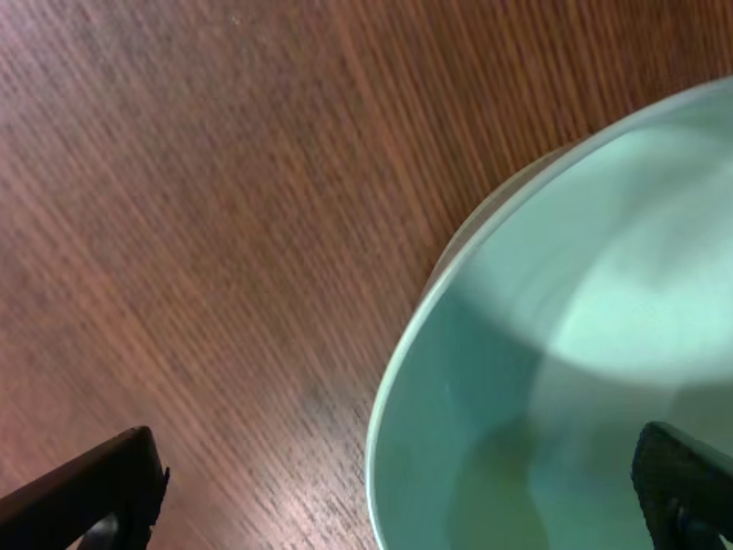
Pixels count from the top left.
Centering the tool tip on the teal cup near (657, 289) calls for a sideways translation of 2.4 inches right.
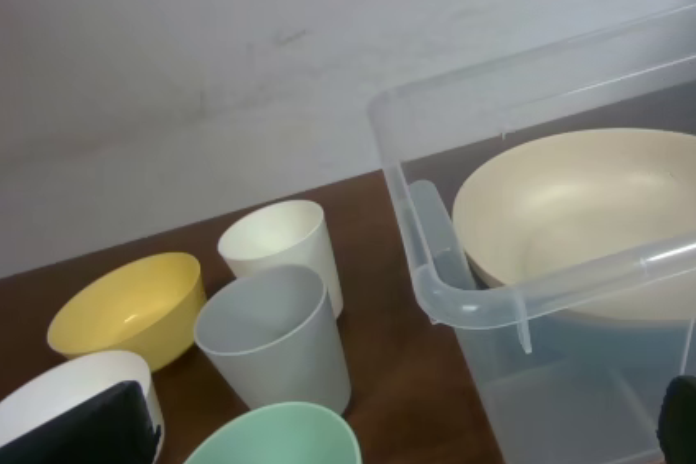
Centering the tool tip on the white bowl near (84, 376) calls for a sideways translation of 8.7 inches left.
